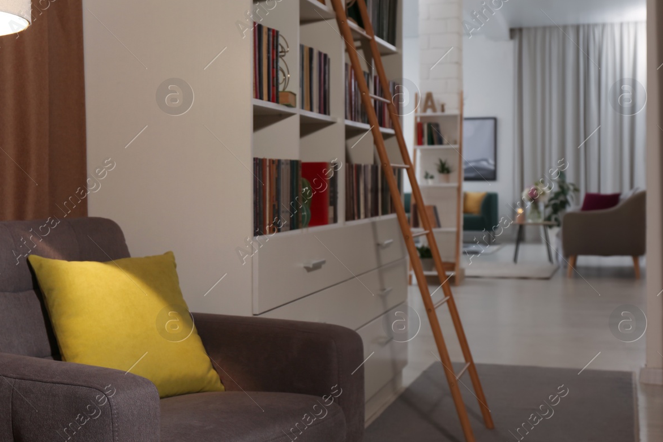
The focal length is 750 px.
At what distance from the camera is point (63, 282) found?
5.69ft

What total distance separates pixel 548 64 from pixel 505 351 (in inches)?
302

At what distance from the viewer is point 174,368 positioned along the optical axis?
1811 millimetres

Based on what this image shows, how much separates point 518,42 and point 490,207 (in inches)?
102

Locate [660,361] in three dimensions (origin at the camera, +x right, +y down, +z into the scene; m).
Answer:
(1.50, 0.64, 3.52)

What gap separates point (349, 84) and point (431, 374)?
1.50 m

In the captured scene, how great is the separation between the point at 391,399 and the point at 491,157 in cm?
844

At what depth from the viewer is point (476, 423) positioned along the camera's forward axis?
292 cm

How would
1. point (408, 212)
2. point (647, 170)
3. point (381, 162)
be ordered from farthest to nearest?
point (408, 212), point (647, 170), point (381, 162)

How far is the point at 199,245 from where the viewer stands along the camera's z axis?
87.5 inches

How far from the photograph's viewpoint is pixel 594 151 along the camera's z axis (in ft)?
35.1

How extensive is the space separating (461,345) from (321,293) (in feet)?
2.01

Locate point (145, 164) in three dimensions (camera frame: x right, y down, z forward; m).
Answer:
(-0.57, -0.17, 2.28)

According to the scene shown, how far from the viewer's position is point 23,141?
2.15 meters

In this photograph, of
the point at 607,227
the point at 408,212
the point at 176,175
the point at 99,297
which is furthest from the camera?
the point at 408,212

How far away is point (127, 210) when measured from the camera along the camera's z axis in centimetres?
230

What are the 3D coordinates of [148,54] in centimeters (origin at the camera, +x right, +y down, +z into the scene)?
(-56, -51, 226)

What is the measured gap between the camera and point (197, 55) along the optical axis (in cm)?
220

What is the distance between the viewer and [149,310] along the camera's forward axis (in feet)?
6.00

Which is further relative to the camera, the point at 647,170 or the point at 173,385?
the point at 647,170

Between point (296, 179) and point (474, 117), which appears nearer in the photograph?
point (296, 179)

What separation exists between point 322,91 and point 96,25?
865mm

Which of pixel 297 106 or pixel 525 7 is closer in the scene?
pixel 297 106
